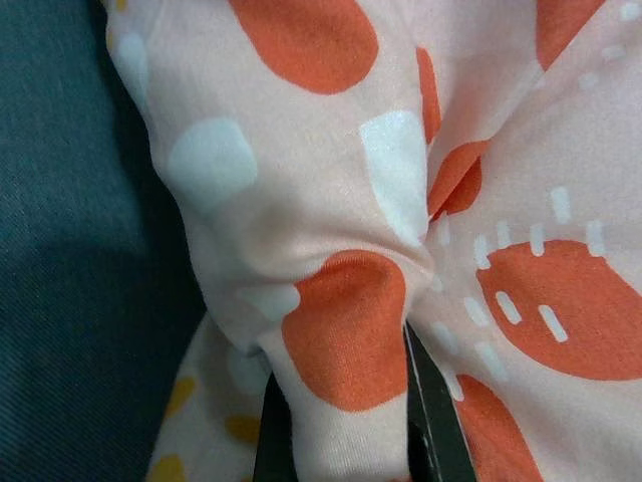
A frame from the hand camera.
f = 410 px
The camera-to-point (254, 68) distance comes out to 2.4in.
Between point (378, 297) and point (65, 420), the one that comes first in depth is point (378, 297).
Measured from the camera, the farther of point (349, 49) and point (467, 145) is point (467, 145).
